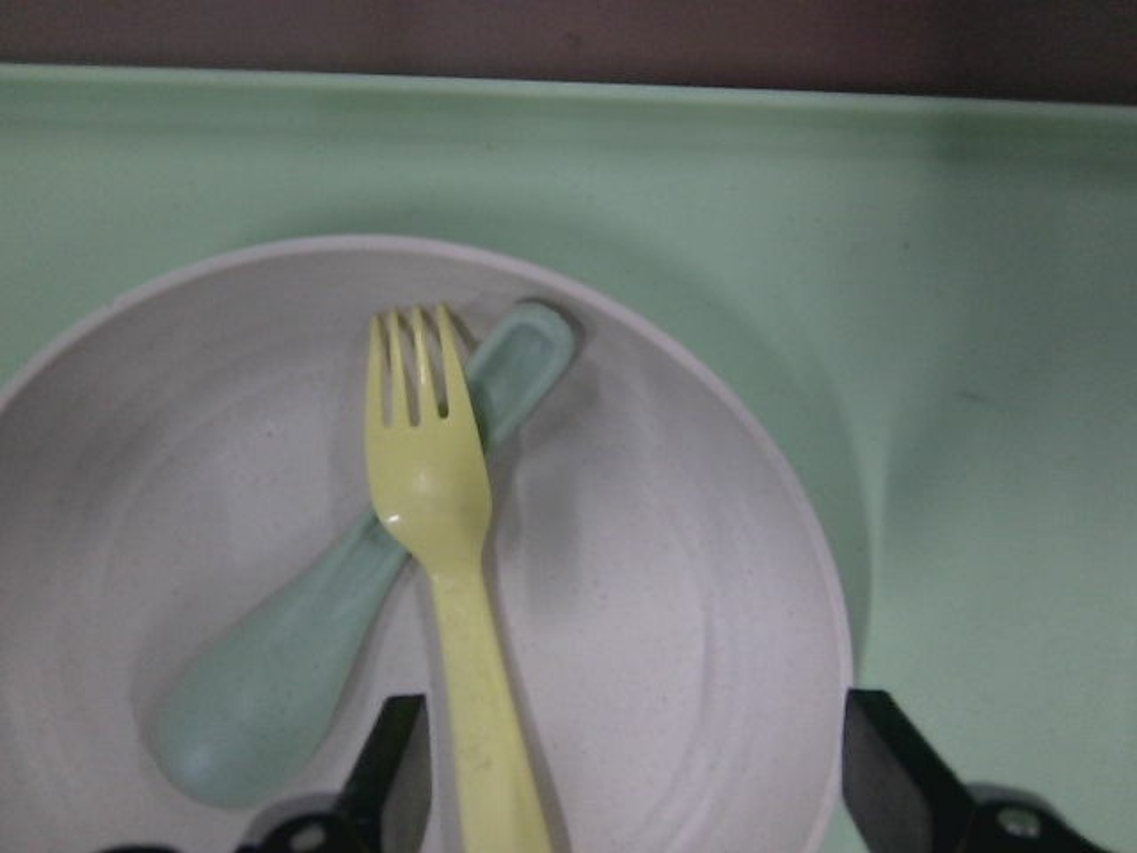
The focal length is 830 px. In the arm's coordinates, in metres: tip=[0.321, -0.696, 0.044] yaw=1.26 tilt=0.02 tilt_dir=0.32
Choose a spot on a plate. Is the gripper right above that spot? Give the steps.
Plate: at (675, 605)
Spot straight below the gripper: (621, 653)
Offset right in the image ≈ 0.013 m
Offset up in the image ≈ 0.012 m
Image right, in the arm's axes = (cos(yaw), sin(yaw)) = (cos(1.26), sin(1.26)) = (0.306, 0.952)
Image up, in the arm's axes = (-sin(yaw), cos(yaw)) = (-0.952, 0.306)
Move = offset right * image right + offset up * image up = 0.013 * (0.306, 0.952) + 0.012 * (-0.952, 0.306) = (-0.007, 0.016) m
New position = tip + move = (0.321, -0.696) + (-0.007, 0.016) = (0.314, -0.680) m
Length of the move = sqrt((-0.007)^2 + 0.016^2) = 0.017 m
Lined up (within 0.02 m)? 0.017 < 0.02, so yes
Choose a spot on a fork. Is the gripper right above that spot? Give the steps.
Fork: at (432, 509)
Spot straight below the gripper: (621, 653)
Offset right in the image ≈ -0.041 m
Offset up in the image ≈ 0.039 m
Image right, in the arm's axes = (cos(yaw), sin(yaw)) = (cos(1.26), sin(1.26)) = (0.306, 0.952)
Image up, in the arm's axes = (-sin(yaw), cos(yaw)) = (-0.952, 0.306)
Move = offset right * image right + offset up * image up = -0.041 * (0.306, 0.952) + 0.039 * (-0.952, 0.306) = (-0.050, -0.027) m
New position = tip + move = (0.321, -0.696) + (-0.050, -0.027) = (0.271, -0.723) m
Length of the move = sqrt((-0.050)^2 + (-0.027)^2) = 0.057 m
Lined up (within 0.02 m)? 0.057 >= 0.02, so no
